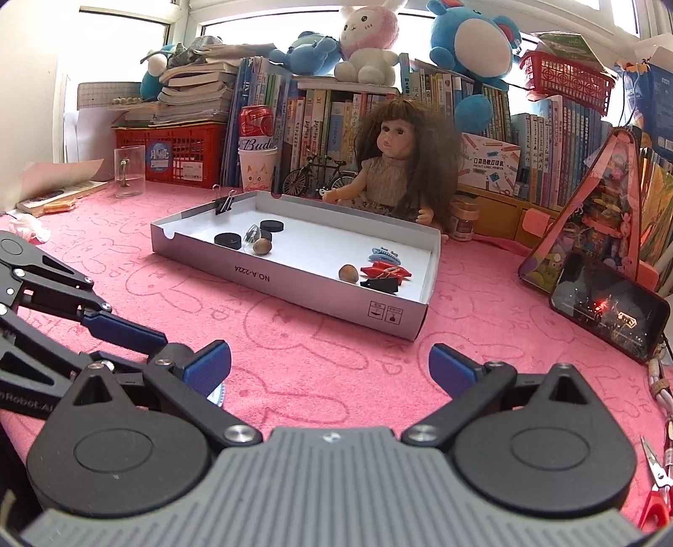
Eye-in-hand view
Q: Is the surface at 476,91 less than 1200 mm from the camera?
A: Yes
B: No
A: A
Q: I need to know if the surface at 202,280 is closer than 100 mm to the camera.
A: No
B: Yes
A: A
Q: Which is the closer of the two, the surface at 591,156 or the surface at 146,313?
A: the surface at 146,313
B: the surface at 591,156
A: A
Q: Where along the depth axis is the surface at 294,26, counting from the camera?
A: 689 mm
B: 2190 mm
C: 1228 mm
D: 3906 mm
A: A
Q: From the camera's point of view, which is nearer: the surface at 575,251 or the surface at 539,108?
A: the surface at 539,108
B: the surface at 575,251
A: B
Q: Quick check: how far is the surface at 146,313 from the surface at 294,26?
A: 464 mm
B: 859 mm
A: B
